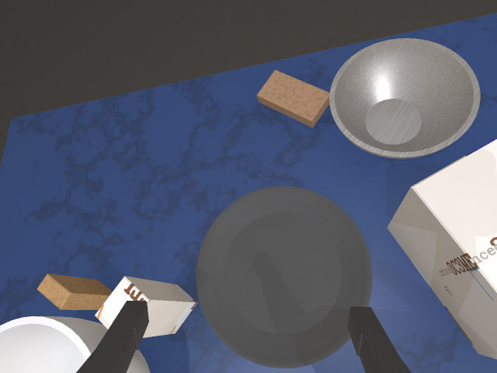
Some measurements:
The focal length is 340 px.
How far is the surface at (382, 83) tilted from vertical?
40°

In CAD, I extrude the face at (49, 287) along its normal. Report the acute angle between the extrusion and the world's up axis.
0°

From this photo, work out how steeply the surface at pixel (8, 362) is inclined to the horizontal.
84°

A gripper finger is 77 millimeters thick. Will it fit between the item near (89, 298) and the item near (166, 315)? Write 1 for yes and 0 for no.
0

